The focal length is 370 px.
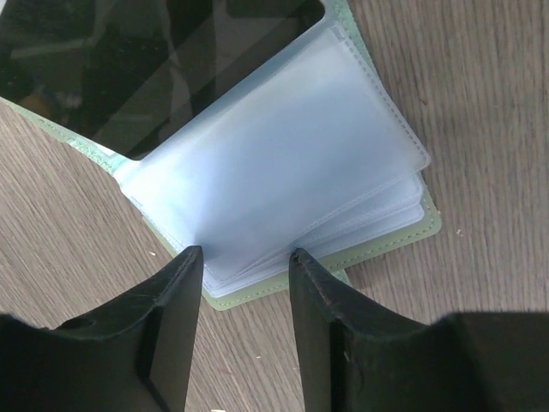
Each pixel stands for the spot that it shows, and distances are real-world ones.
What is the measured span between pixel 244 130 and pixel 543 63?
9.4 centimetres

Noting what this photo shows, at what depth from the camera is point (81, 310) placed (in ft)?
0.60

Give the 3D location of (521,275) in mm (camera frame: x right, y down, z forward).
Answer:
(98, 28, 153)

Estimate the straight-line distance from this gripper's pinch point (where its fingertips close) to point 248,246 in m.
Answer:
0.005

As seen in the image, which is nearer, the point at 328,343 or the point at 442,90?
the point at 328,343

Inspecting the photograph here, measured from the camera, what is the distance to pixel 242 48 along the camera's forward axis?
0.329 feet

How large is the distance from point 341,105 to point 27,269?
16.6cm

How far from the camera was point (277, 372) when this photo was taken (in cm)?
19.1

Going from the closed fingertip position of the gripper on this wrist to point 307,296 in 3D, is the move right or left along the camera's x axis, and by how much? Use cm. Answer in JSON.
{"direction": "right", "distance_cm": 2.1}

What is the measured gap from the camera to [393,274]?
158 mm

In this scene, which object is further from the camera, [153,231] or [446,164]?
[153,231]

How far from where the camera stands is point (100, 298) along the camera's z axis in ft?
0.59

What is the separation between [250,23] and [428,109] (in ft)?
0.22

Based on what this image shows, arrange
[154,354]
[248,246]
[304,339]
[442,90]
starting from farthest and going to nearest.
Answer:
[248,246] > [442,90] > [304,339] > [154,354]

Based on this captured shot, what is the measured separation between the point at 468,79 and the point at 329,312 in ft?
0.29

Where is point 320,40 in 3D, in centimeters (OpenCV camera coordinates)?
(1.3, -4.9, 11.1)

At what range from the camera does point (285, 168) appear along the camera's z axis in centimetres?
12.9

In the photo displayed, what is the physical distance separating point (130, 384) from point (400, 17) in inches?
4.72

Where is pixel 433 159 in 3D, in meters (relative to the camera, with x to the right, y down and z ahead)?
(0.056, -0.016, 0.134)

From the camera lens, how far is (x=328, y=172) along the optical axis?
0.423 feet

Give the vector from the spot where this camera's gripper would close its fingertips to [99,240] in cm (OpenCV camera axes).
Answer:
(-6.6, -0.4, 1.4)

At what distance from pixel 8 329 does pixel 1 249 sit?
0.570 feet

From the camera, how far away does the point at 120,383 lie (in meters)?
0.06

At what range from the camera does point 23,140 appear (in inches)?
5.62

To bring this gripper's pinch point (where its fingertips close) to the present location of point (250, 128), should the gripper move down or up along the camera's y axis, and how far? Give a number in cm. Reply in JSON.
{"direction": "up", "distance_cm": 4.5}

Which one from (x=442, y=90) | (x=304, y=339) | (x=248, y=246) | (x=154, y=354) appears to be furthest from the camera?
(x=248, y=246)

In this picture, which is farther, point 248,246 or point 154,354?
point 248,246
